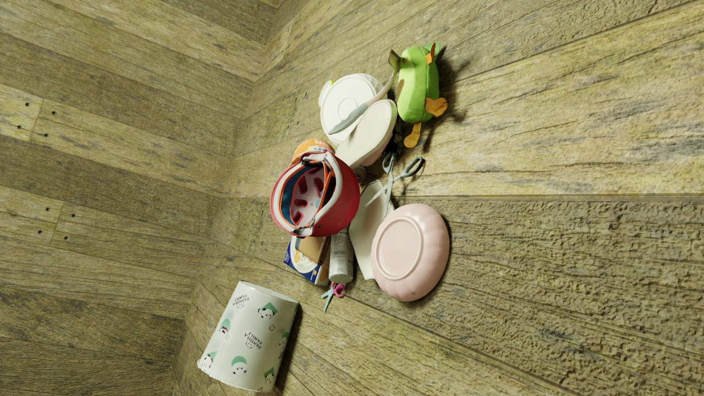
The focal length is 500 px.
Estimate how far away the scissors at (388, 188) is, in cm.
110.6
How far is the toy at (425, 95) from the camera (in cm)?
109.2
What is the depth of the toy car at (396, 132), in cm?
120.7
